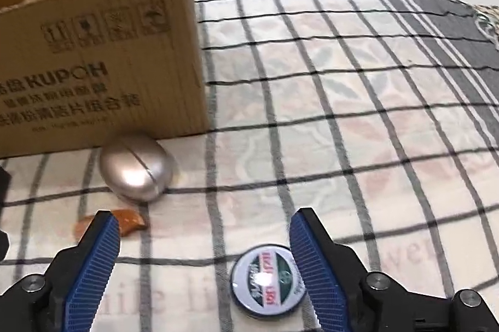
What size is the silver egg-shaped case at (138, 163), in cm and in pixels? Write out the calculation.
True size ≈ 5.0 cm
Edge pixels: (112, 190), (159, 143)
Size in pixels = √((159 - 112)² + (190 - 143)²) = 66 px
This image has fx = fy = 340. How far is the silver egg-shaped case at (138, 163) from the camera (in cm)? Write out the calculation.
Depth = focal length · true size / size in pixels = 340 · 5.0 / 66 = 25.8 cm
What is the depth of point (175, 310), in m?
0.192
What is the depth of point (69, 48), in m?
0.205
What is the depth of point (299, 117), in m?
0.284
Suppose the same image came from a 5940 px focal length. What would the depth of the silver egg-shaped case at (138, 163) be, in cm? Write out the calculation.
Depth = focal length · true size / size in pixels = 5940 · 5.0 / 66 = 450.0 cm
